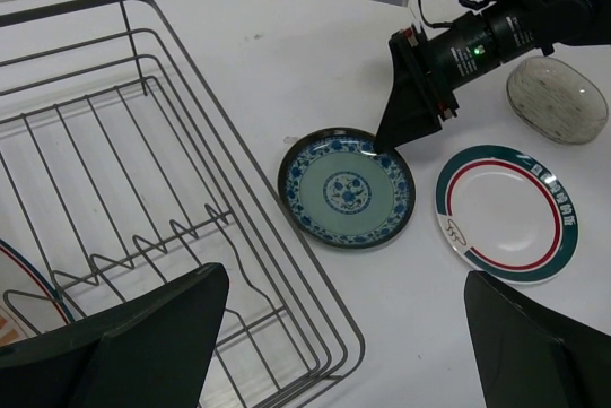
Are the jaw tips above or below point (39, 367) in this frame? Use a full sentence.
The jaw tips appear above point (39, 367) in the frame.
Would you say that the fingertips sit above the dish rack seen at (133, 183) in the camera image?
No.
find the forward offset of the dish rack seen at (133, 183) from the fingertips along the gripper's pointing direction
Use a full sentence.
The remaining forward travel before the fingers are even with the dish rack seen at (133, 183) is 236 mm.
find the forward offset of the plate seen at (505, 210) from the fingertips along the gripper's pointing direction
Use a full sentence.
The remaining forward travel before the fingers are even with the plate seen at (505, 210) is 267 mm.
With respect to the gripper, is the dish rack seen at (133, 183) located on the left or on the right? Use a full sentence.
Aligning the TCP with the dish rack seen at (133, 183) requires a shift to the left.
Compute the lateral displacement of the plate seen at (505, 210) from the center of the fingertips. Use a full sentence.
In the left-right direction, the plate seen at (505, 210) is displaced from the claw by 174 mm to the right.
